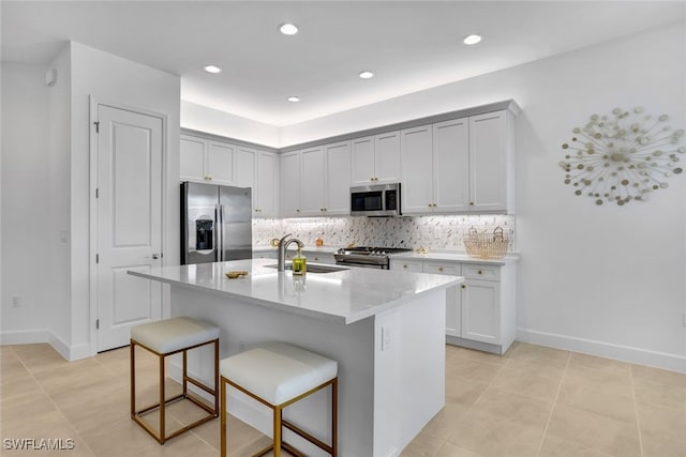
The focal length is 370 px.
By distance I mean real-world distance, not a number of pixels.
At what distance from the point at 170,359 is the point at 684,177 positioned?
4.44 metres

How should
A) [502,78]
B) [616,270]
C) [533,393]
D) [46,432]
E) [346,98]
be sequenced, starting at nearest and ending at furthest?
1. [46,432]
2. [533,393]
3. [616,270]
4. [502,78]
5. [346,98]

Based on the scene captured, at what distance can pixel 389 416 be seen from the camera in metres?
1.81

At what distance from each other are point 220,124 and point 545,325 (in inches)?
190

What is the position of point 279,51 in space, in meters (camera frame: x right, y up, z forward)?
(-0.62, 1.72, 3.54)

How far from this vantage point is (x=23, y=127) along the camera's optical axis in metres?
3.78

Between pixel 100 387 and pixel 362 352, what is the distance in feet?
7.29

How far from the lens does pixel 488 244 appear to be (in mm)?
3689

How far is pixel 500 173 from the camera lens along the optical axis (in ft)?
11.9

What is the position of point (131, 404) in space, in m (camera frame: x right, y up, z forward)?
(-1.32, -1.10, 2.28)

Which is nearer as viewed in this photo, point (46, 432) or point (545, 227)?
point (46, 432)

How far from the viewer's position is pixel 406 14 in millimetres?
2906

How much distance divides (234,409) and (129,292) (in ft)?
6.82

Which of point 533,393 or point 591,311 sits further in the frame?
point 591,311

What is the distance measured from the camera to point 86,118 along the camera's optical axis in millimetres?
3418

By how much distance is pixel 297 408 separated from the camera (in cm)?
200

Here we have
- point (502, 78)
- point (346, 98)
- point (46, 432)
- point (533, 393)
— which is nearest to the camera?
point (46, 432)

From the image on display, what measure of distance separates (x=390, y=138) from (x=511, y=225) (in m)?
1.69

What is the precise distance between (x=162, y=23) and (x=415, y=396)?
341 centimetres

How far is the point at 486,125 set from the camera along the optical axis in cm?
368

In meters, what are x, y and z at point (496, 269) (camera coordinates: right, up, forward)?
(1.44, -0.38, 3.43)

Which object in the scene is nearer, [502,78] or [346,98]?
[502,78]

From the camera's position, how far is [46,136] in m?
3.87
